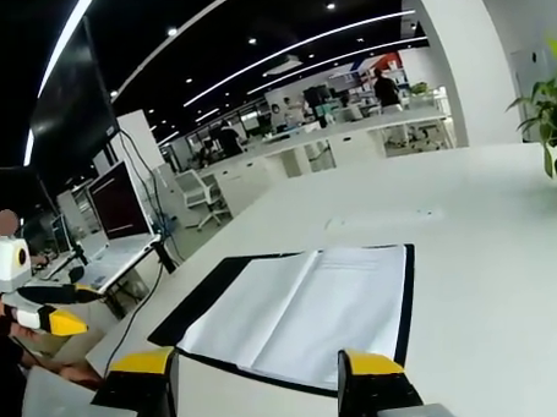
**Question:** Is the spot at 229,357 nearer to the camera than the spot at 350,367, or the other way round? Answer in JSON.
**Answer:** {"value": "spot at 350,367"}

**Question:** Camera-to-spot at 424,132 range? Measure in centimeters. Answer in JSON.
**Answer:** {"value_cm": 382.5}

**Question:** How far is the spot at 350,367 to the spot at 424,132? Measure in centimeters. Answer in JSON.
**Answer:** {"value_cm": 471.9}

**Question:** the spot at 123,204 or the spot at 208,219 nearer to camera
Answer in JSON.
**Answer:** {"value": "spot at 123,204"}

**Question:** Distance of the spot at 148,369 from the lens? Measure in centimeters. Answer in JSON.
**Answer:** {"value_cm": 7.2}

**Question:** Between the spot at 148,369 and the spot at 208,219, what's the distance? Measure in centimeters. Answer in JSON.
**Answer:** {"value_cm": 367.8}

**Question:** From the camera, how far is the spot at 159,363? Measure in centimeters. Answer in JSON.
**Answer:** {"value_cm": 7.8}

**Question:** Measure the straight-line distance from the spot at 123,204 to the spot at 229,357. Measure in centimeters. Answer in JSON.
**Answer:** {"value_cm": 57.3}

